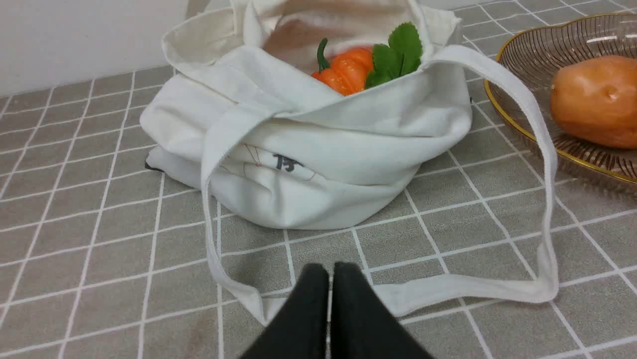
Operator: what is distance between the surface at x=497, y=331 and the surface at x=534, y=78
No need to be exact.
Robot: 28 centimeters
Operator: I'd like the distance from the camera to the surface at x=25, y=106. No need to be exact.
Robot: 51 centimeters
Operator: What's the z-distance of the surface at x=251, y=323 from the camera? No need to be exact.
Robot: 27 centimeters
Operator: How far are the surface at x=287, y=28 and the surface at x=25, y=106 from each other? No need to be exact.
Robot: 33 centimeters
Operator: Need to know how much deeper the surface at x=534, y=78 is than the surface at x=287, y=28. No need to be exact.
Robot: 6 centimeters
Operator: Along the viewing direction, how far away is the surface at x=504, y=313? No need to be exact.
Robot: 26 centimeters
Operator: is the surface at x=540, y=159 more distant from the lens than the surface at x=497, y=331
Robot: Yes
